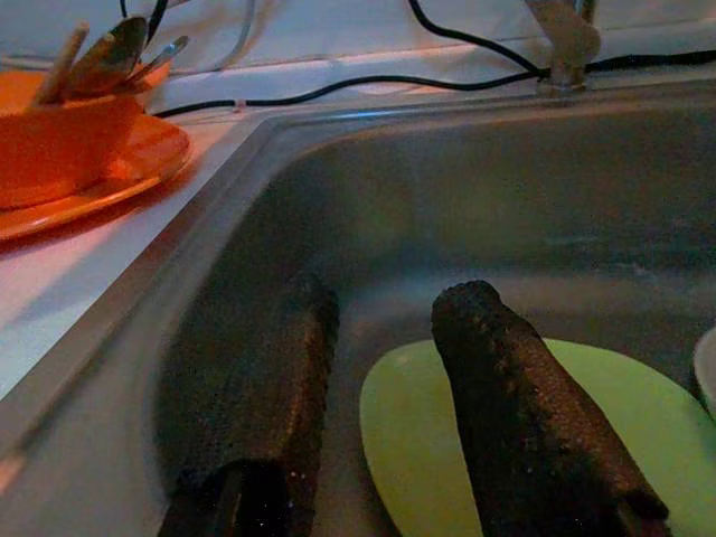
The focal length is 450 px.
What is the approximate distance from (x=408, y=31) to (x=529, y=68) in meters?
0.112

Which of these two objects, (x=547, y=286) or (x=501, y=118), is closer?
(x=501, y=118)

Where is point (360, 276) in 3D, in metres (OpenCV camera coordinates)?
(0.002, 0.012, 0.387)

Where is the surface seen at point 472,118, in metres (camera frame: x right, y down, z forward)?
(0.091, -0.115, 0.355)

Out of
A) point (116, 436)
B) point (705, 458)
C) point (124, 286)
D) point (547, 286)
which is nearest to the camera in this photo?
point (116, 436)

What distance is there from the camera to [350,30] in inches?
16.00

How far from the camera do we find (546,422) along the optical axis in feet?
0.200

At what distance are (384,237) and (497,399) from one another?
316 mm

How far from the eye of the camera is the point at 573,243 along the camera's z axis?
39.4cm

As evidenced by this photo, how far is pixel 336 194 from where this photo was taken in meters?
0.348

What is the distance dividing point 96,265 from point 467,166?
0.907 feet

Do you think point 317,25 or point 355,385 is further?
point 317,25

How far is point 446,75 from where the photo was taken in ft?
1.344

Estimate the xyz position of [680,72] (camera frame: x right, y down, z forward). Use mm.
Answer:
(280, -165, 385)

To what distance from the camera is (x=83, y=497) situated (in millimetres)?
107

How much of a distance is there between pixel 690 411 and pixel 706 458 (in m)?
0.033

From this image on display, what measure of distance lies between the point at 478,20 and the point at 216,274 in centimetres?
32.8

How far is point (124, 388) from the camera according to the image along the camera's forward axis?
0.446 feet

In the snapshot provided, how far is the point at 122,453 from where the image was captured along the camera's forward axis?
11.6 cm

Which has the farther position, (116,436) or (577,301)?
(577,301)

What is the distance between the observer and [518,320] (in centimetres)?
8.0

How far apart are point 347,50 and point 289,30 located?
2.21 inches

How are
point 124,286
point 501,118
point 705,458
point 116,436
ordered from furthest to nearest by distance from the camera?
1. point 501,118
2. point 705,458
3. point 124,286
4. point 116,436
